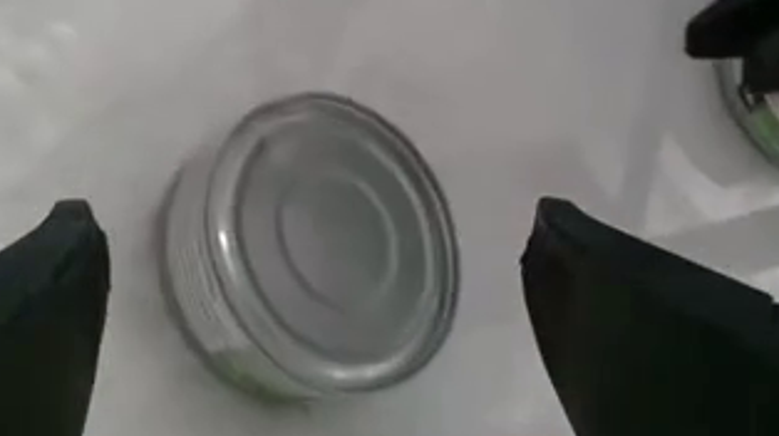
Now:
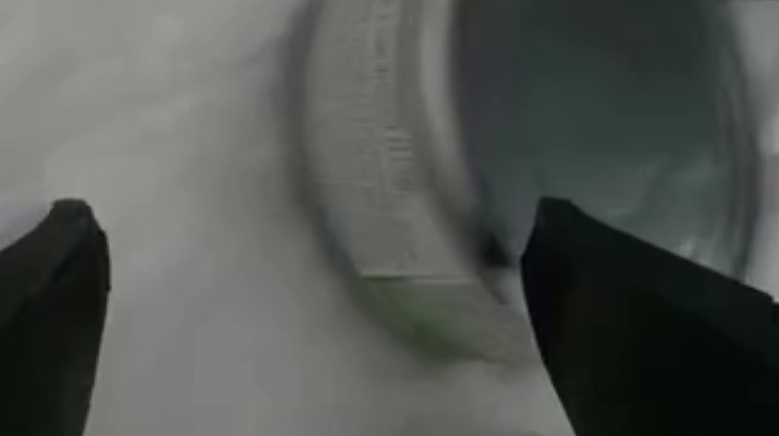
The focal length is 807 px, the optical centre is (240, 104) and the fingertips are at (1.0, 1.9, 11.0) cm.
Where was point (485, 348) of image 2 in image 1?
[290, 394]
